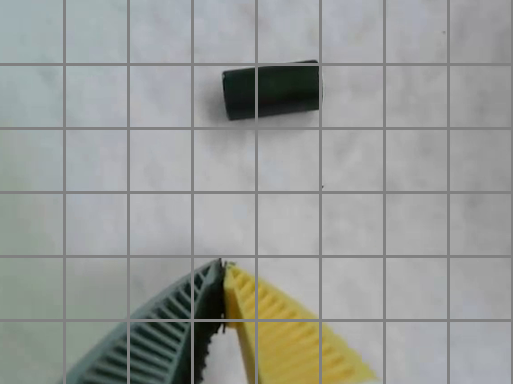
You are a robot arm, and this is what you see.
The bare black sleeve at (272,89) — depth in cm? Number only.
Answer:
14.1
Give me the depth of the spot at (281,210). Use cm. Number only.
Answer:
14.5
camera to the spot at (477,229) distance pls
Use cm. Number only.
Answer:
14.0
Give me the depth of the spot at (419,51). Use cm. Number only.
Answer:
15.4
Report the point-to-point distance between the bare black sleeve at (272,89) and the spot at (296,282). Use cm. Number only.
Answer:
6.7
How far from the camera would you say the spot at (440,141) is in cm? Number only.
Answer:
14.7
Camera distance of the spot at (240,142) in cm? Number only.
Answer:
15.1
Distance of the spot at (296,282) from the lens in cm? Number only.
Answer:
14.0
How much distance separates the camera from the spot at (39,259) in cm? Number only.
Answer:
14.6
